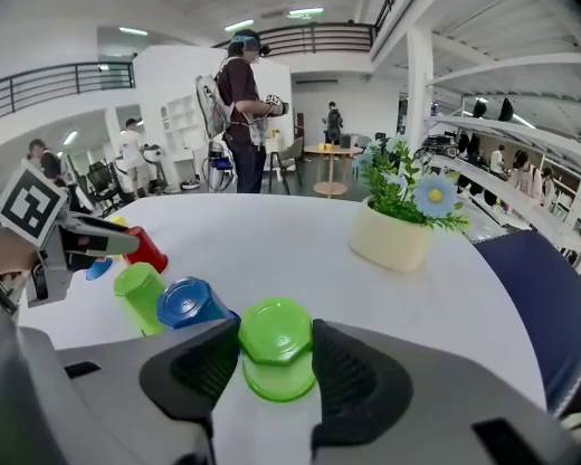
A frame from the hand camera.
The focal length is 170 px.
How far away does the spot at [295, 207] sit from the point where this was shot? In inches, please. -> About 16.5 in.
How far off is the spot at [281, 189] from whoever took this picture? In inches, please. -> Maybe 105.7 in.
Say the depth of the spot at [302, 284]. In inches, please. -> Close to 8.8 in.
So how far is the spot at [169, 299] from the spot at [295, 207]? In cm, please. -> I get 34.9 cm.
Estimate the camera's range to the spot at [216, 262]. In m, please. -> 0.262 m or so.
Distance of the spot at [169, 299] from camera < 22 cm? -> Yes.
